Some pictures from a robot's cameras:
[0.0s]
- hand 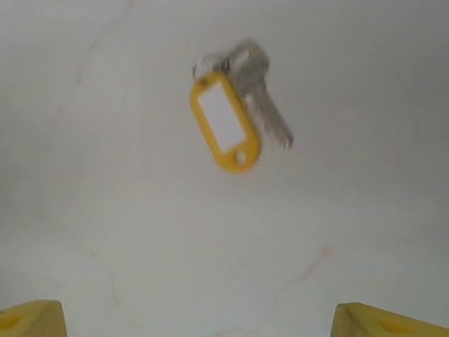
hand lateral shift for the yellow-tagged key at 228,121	Right by 1.3 centimetres.
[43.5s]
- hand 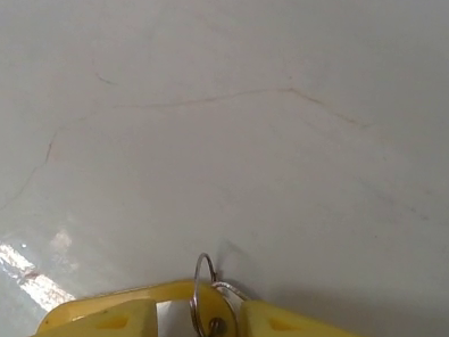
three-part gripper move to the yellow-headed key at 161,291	Left by 0.9 centimetres / up by 0.1 centimetres / forward by 0.9 centimetres.
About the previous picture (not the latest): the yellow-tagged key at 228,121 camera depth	20.0 centimetres.
